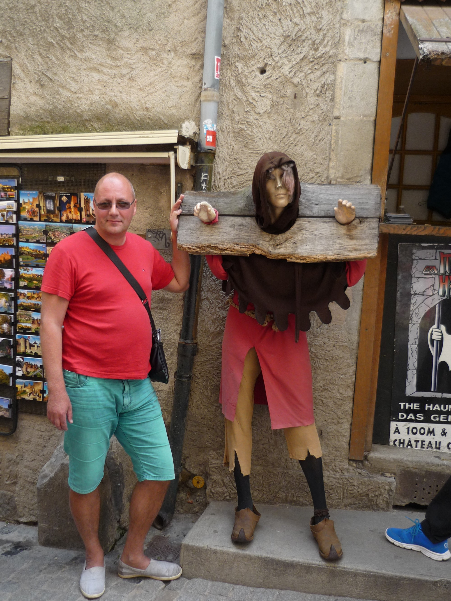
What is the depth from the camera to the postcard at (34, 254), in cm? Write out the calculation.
Edges: (18, 254), (46, 254)
Physical span across the view ≈ 20.0 cm
Span in pixels = 46 − 18 = 28 px
Focal length ≈ 480 px
Distance from the camera = focal length × physical span ÷ span in pixels = 480 × 20.0 ÷ 28 = 342.9 cm
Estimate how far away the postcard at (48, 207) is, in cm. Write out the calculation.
Edges: (48, 192), (50, 221)
Physical span across the view ≈ 20.3 cm
Span in pixels = √((50 − 48)² + (221 − 192)²) = 29 px
Distance from the camera = focal length × physical span ÷ span in pixels = 480 × 20.3 ÷ 29 = 336.0 cm
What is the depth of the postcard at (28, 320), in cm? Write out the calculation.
Edges: (29, 311), (29, 333)
Physical span across the view ≈ 16.5 cm
Span in pixels = 333 − 311 = 22 px
Distance from the camera = focal length × physical span ÷ span in pixels = 480 × 16.5 ÷ 22 = 360.0 cm
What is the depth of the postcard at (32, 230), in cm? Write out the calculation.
Edges: (18, 232), (45, 232)
Physical span across the view ≈ 18.7 cm
Span in pixels = 45 − 18 = 27 px
Distance from the camera = focal length × physical span ÷ span in pixels = 480 × 18.7 ÷ 27 = 332.4 cm
